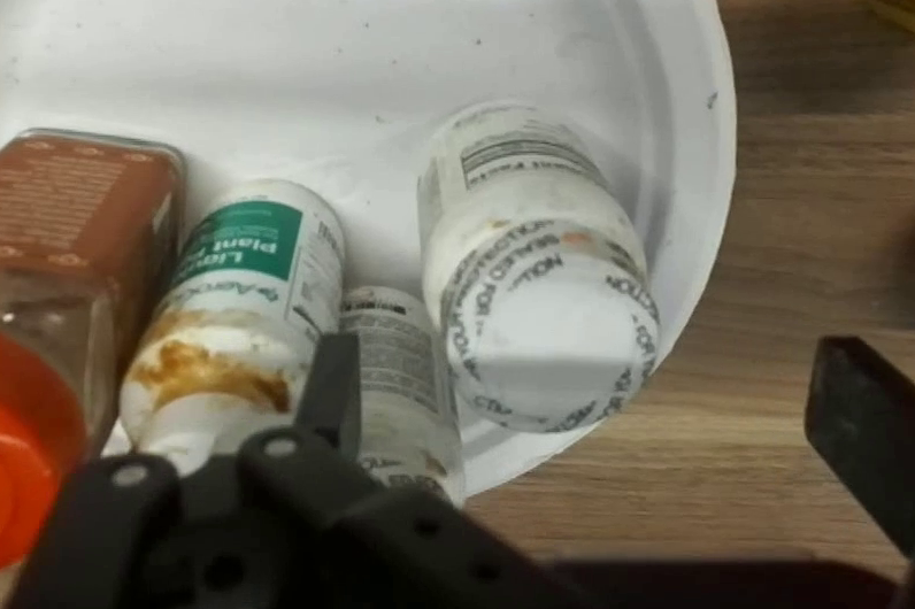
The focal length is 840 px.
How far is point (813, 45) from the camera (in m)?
0.218
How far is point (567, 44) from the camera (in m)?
0.210
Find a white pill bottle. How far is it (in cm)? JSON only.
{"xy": [540, 305], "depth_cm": 15.1}
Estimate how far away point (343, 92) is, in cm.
21.5
